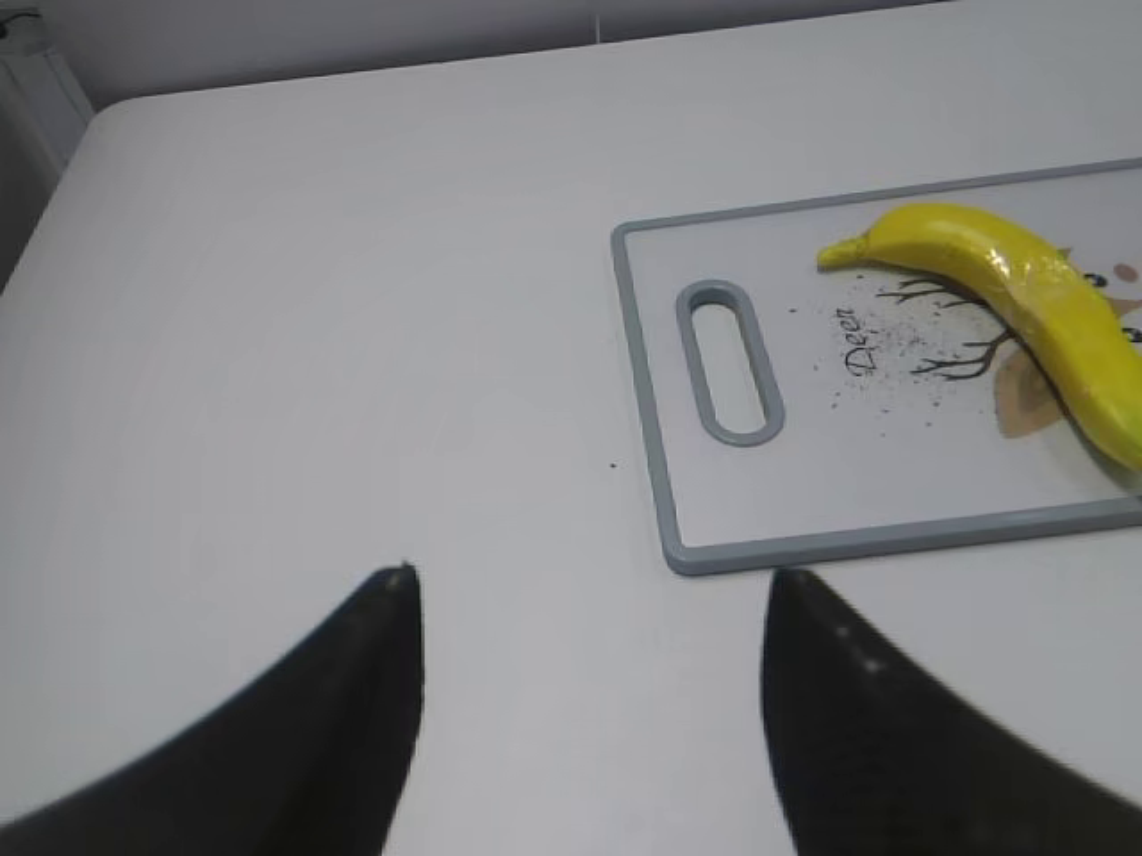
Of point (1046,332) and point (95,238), point (1046,332) is higher.
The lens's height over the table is thirty-four centimetres.
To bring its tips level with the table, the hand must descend twenty-two centimetres.
